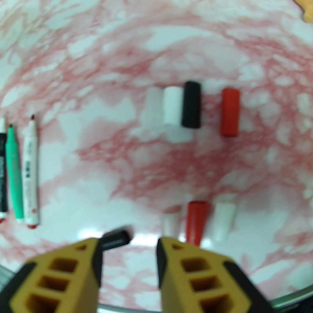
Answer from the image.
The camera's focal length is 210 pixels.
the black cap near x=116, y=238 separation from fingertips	3 in
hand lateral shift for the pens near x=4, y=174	left by 6 in
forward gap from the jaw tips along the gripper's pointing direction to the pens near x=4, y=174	5 in
